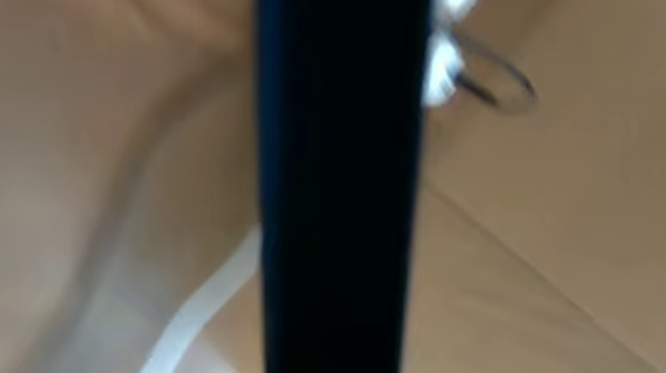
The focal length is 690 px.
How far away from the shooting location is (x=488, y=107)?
92.2 cm

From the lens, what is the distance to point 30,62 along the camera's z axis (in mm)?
276

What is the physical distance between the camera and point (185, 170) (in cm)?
43.6

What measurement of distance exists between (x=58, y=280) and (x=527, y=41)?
68.9 centimetres

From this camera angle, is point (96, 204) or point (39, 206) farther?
point (96, 204)

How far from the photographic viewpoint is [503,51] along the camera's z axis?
34.68 inches

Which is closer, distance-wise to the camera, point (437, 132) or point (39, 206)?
point (39, 206)

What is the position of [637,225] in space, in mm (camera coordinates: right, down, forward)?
(364, 48, 826)

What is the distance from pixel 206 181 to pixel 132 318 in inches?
5.57

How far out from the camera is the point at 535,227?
87.8cm

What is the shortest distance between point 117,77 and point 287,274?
0.963ft

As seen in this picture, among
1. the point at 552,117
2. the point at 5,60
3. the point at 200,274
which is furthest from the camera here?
the point at 552,117

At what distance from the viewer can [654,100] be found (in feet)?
2.726

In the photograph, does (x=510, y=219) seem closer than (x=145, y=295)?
No

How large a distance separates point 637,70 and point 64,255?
2.336ft

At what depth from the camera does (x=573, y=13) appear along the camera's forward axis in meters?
0.883

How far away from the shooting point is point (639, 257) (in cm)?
82.2

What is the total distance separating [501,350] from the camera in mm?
880

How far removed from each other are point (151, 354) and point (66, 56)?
1.283 ft

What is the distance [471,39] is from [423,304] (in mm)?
365

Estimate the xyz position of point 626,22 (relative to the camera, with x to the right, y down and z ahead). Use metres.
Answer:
(0.357, -0.199, 0.854)

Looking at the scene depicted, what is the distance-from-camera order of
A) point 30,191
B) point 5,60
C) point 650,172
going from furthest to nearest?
point 650,172
point 30,191
point 5,60

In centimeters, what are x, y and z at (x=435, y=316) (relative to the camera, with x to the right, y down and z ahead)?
(13.7, 17.6, 91.8)
